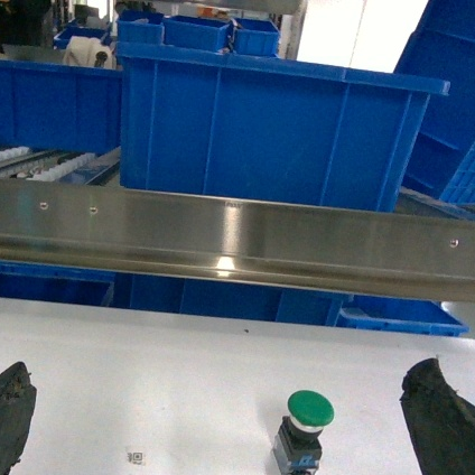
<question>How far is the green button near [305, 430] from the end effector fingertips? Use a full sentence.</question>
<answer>The green button near [305, 430] sits 303 mm from the gripper's fingertips.</answer>
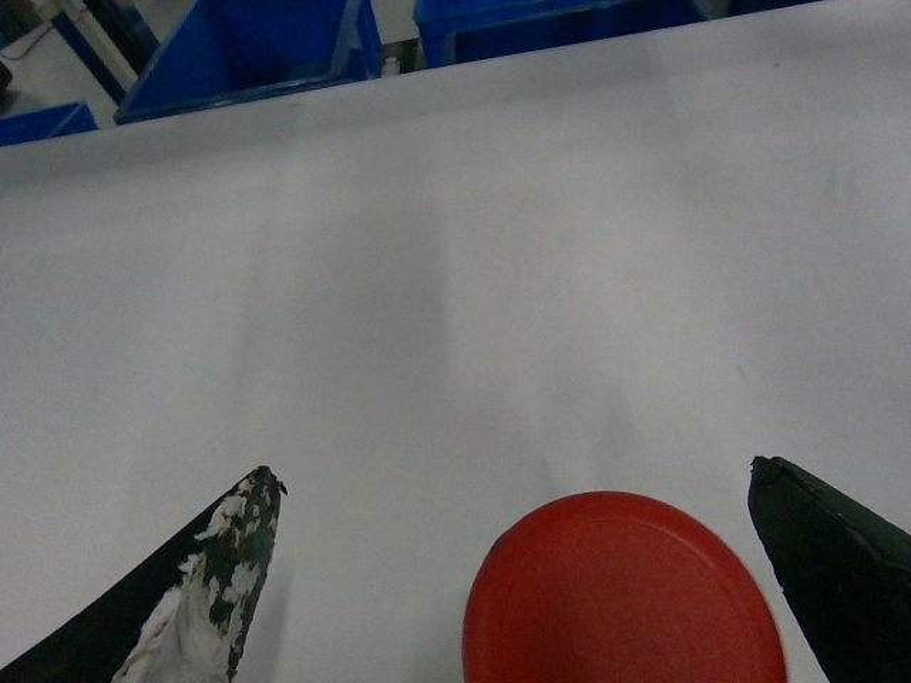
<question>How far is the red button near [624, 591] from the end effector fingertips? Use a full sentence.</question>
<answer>The red button near [624, 591] sits 37 mm from the gripper's fingertips.</answer>
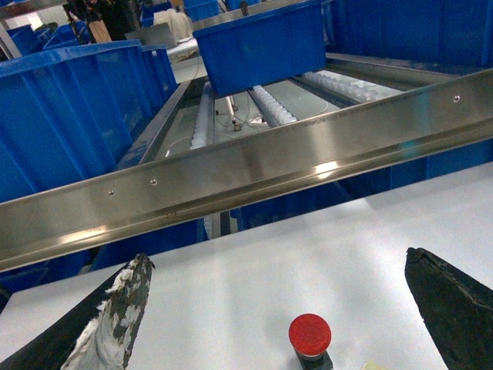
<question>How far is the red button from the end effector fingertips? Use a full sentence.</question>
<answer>The red button sits 212 mm from the gripper's fingertips.</answer>
